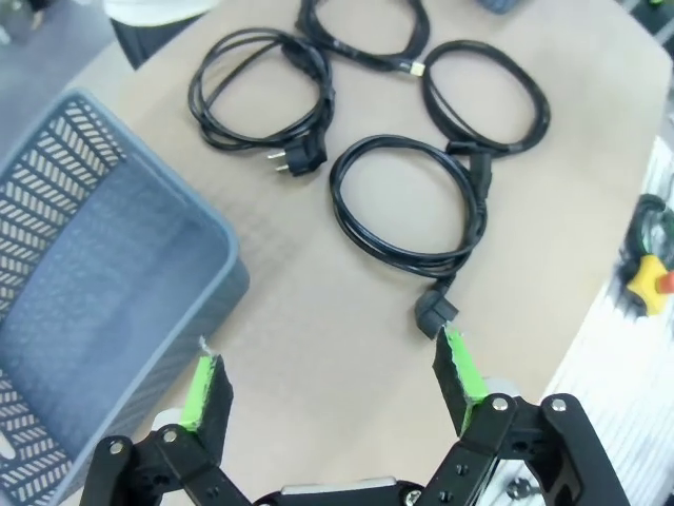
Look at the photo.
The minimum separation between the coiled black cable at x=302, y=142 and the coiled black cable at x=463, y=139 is 0.100 meters.
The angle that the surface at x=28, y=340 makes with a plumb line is 90°.
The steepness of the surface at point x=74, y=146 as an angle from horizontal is 89°.
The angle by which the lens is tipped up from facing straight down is 12°.
